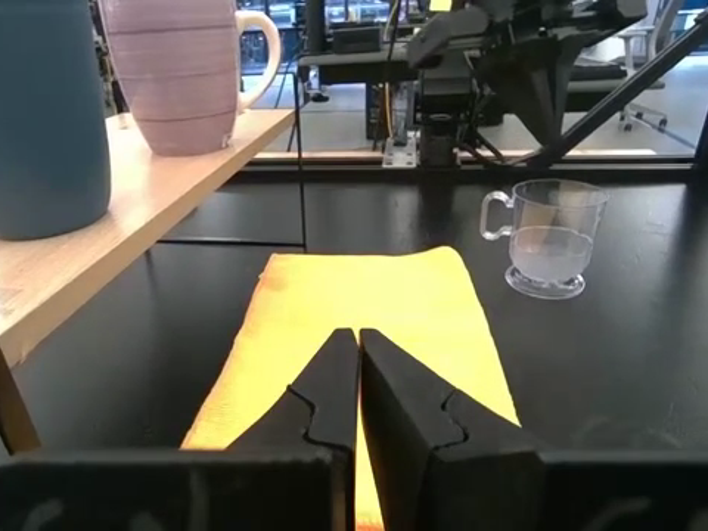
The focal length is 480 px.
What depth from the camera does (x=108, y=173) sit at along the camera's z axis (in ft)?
0.712

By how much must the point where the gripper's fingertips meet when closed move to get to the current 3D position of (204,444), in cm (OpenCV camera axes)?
(-8.7, 8.3, 15.8)

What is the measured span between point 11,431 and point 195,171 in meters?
0.184

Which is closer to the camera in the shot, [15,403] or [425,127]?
[15,403]

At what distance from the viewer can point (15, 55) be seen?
0.160 m

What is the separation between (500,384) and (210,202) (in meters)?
0.474

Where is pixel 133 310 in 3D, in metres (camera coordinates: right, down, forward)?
(-0.197, 0.040, 0.409)

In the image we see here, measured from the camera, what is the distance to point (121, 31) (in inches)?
10.51

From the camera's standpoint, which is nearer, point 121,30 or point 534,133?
point 121,30

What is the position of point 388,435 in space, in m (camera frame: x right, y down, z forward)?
(0.005, 0.028, 0.078)

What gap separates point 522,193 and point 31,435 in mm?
392

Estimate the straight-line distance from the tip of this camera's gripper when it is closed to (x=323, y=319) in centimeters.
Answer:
27.8

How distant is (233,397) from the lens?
0.303 metres

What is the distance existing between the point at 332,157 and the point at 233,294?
41.5cm

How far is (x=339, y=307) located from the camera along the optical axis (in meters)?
0.401

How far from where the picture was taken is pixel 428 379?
0.258 feet

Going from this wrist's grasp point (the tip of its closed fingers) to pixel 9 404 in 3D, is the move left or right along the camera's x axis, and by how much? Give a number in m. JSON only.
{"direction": "left", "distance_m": 0.101}

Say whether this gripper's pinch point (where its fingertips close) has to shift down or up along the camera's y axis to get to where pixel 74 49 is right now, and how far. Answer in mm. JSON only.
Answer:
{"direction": "up", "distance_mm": 106}

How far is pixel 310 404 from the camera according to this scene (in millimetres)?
69

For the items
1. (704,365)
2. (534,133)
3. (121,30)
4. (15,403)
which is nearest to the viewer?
(15,403)

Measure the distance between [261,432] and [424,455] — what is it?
0.021 meters

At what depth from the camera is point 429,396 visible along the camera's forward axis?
0.073 metres

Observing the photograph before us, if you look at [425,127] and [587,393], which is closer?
[587,393]

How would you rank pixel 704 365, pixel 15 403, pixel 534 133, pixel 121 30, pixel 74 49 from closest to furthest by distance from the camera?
1. pixel 15 403
2. pixel 74 49
3. pixel 121 30
4. pixel 704 365
5. pixel 534 133

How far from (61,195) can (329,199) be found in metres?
0.464

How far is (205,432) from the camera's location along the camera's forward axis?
27.6cm

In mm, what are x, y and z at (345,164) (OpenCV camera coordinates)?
(-15, -162, 771)
